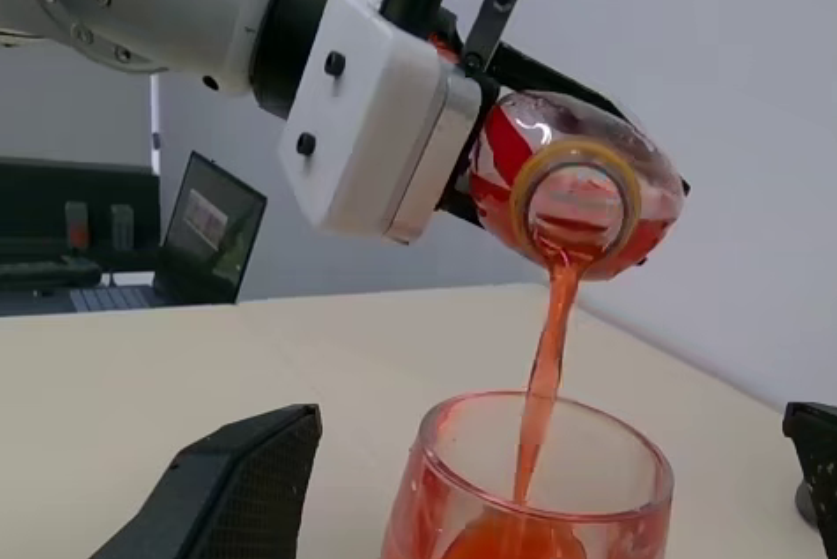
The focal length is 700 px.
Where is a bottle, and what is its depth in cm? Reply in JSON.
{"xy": [570, 184], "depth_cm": 15.9}
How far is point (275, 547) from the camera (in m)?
0.081
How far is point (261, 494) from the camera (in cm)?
7.8
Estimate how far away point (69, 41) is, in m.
0.210
